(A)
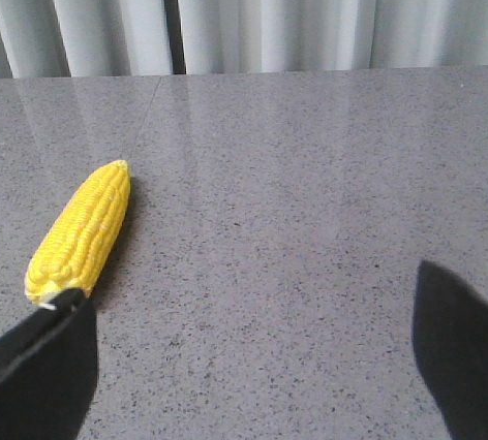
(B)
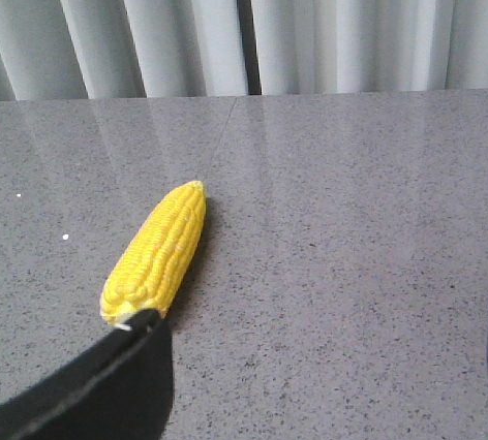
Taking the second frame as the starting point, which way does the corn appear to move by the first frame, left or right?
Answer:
Left.
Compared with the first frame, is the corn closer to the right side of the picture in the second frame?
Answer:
Yes.
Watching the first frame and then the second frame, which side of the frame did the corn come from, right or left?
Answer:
Left.
